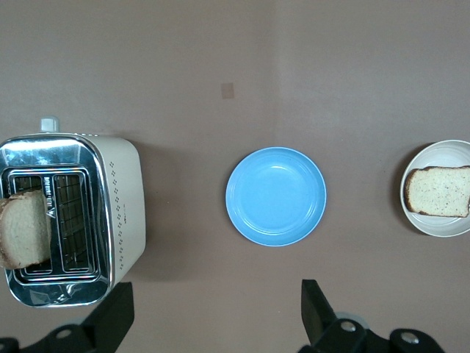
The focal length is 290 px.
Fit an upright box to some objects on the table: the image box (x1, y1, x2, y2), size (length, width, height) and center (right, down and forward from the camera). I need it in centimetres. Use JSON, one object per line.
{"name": "blue plate", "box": [225, 147, 327, 246], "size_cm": [19.4, 19.3, 1.7], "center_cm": [8.2, 4.1, 57.1]}

